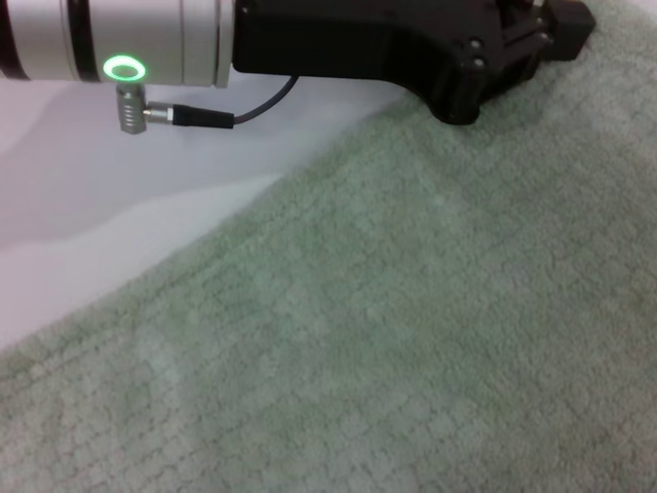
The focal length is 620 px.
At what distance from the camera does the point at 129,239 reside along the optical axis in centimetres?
27.3

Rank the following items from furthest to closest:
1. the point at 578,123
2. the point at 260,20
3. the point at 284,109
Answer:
the point at 284,109 → the point at 578,123 → the point at 260,20

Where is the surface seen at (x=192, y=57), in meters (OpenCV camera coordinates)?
(-0.047, -0.062, 0.203)

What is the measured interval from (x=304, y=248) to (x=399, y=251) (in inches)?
1.51

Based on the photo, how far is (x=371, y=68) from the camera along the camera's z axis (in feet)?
0.746

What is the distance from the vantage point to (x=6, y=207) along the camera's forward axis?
0.299 meters

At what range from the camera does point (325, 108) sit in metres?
0.279

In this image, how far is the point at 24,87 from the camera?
13.12 inches

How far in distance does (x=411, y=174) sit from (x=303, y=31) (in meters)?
0.072

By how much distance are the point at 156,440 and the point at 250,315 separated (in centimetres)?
5.6

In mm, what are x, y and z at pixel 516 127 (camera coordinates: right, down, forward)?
(71, -47, 246)

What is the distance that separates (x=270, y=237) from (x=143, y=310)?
0.059 metres

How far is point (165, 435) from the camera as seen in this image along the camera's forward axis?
0.747 feet

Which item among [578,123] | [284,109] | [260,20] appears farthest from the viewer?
[284,109]

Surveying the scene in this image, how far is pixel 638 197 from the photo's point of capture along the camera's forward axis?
8.75 inches

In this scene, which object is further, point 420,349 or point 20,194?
point 20,194

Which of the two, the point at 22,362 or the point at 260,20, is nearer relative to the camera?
the point at 260,20

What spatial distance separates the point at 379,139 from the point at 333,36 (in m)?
0.057

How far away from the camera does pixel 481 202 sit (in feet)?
0.775

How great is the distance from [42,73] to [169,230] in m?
0.087

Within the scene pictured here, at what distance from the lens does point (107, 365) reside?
245 millimetres

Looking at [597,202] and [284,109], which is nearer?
[597,202]

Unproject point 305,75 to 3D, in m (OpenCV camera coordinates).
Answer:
(-0.011, -0.062, 0.225)
